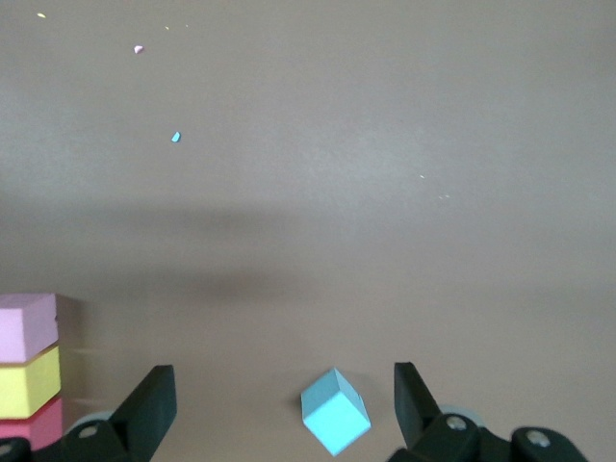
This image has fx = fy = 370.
the yellow block at (29, 384) forward offset from the gripper tips along the gripper's axis ... 25 centimetres
three-part TCP move to the light blue block at (334, 414) ... 4 centimetres to the right; 18 centimetres down; 25 centimetres forward
the yellow block at (29, 384) alignment move from the gripper axis ... 31 centimetres to the left; 14 centimetres down
the pink block at (29, 326) lateral offset from jaws ... 31 centimetres to the left
forward distance from the fingertips along the gripper's axis to the pink block at (29, 326) ... 25 centimetres
